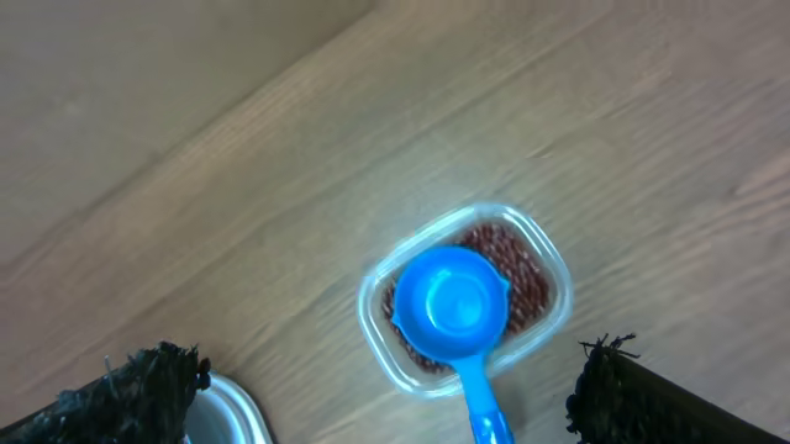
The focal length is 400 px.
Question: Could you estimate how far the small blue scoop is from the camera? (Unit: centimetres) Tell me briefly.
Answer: The camera is 32.9 cm from the small blue scoop.

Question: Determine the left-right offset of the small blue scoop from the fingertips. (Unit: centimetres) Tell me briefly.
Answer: Should be 4.7 cm right.

